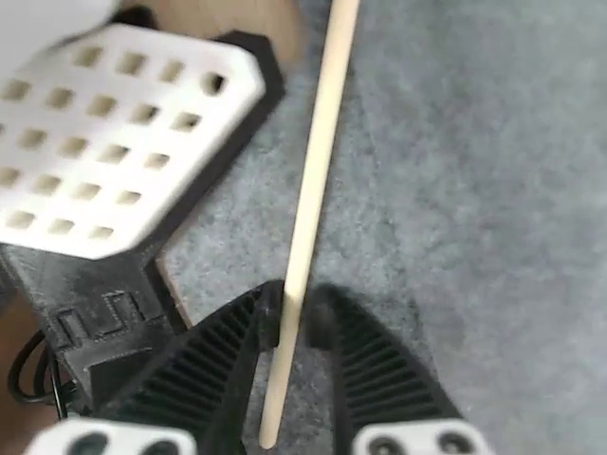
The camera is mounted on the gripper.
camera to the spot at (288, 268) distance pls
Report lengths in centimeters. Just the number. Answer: 12
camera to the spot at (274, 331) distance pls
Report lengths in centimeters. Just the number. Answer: 12
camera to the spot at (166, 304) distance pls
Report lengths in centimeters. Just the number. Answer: 12
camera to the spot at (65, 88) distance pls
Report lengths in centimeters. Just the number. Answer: 9
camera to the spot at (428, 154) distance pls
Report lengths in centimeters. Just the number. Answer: 11
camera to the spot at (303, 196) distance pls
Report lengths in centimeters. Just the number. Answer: 11
